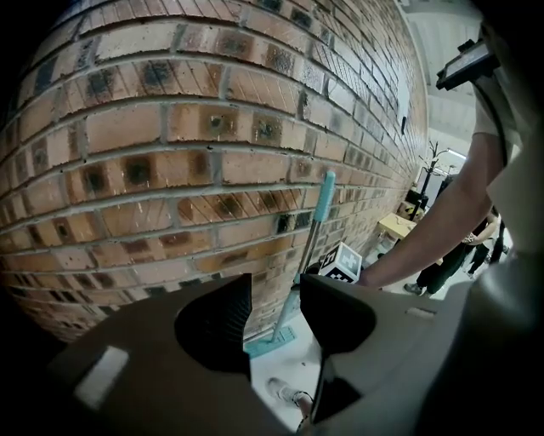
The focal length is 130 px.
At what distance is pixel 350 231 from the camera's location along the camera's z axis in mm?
583

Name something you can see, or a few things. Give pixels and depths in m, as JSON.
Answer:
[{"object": "brick wall", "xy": [170, 128], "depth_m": 0.111}]

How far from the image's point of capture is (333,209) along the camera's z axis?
15.24 inches

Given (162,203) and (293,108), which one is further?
(293,108)

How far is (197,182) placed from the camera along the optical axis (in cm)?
16.1

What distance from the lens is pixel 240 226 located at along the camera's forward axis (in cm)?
23.5

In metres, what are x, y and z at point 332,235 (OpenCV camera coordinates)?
(0.234, 0.081, 0.480)

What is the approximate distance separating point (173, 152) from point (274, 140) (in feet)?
0.477

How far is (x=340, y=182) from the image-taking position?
1.107 feet

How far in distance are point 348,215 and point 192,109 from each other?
55.6cm

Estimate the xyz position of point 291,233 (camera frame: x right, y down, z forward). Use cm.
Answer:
(4.7, 4.8, 32.9)

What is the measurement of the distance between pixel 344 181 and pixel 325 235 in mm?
200

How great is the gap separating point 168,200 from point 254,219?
0.484 ft

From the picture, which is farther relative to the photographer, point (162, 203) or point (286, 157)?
point (286, 157)

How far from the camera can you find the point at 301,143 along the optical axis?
8.44 inches

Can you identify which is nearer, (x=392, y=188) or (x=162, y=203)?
(x=162, y=203)

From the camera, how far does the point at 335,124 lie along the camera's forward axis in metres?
0.230

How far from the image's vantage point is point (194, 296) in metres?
0.050
